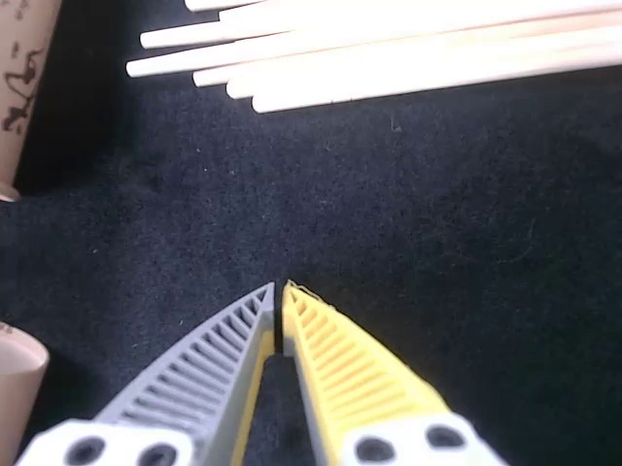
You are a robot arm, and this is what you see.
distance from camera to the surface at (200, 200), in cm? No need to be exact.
14 centimetres
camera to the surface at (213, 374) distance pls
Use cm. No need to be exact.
9 centimetres
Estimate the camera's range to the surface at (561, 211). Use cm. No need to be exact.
13 centimetres
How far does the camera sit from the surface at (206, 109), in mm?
143 millimetres
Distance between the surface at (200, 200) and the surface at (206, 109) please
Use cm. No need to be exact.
3 centimetres
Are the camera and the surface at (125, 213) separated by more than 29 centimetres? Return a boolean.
False
